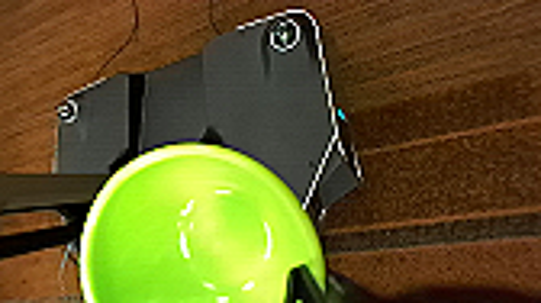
Depth ordering question: pixel [152, 120] in front of pixel [223, 120] relative to the camera?
no
What is the distance between the camera and pixel [185, 114] in centimetres? Roughly is fine. Use a full sentence.
The z-distance from the camera to pixel [185, 114] is 60 cm.
closer one? pixel [37, 133] / pixel [429, 130]
Use a full sentence.
Out of pixel [37, 133] and pixel [429, 130], closest to the camera is pixel [429, 130].
distance from camera to pixel [452, 224] in centimetres? Roughly is fine. Use a full sentence.
From where the picture was taken, pixel [452, 224] is about 65 cm away.
How far away does pixel [330, 143] sit from the point where this was shot in centimetres? Roughly is fine. Use a full sentence.
From where the picture was taken, pixel [330, 143] is about 44 cm away.
